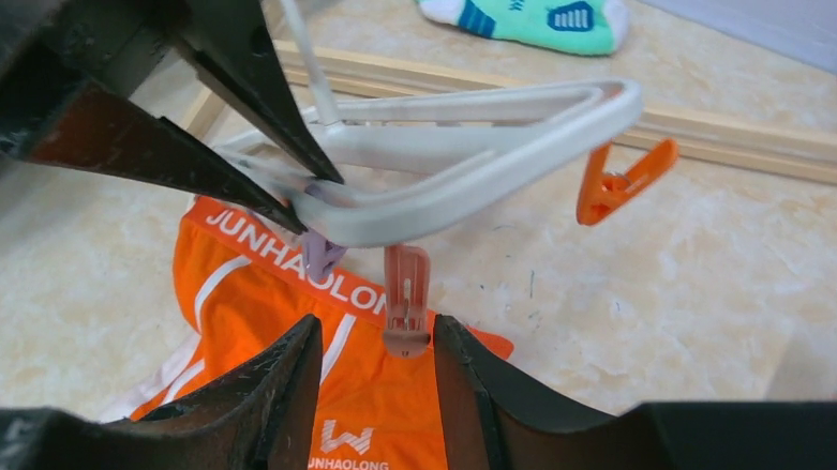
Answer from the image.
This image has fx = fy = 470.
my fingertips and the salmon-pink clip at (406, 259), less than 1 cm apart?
nope
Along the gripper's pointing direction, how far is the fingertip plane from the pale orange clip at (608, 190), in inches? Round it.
3 in
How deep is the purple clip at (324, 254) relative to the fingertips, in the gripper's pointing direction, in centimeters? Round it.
7 cm
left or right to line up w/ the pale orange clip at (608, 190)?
right
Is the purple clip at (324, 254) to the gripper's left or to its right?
left
